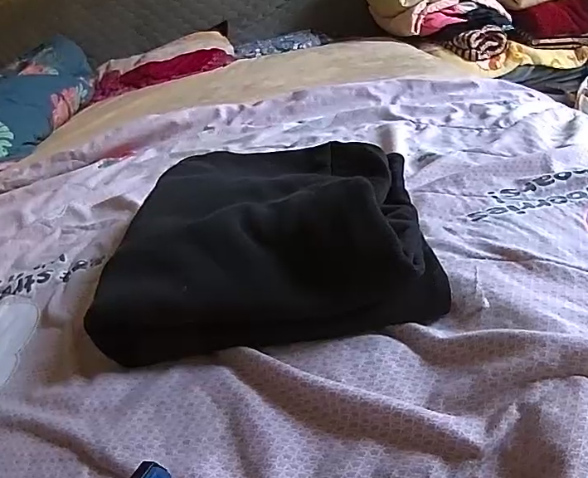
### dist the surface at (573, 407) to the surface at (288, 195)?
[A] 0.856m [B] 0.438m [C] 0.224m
C

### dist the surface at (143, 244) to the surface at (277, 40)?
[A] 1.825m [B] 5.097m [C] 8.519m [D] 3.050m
A

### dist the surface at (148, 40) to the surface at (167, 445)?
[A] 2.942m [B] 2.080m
B

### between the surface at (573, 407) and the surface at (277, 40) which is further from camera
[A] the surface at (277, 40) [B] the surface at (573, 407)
A

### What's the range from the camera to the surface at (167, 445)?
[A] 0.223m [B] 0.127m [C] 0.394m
A

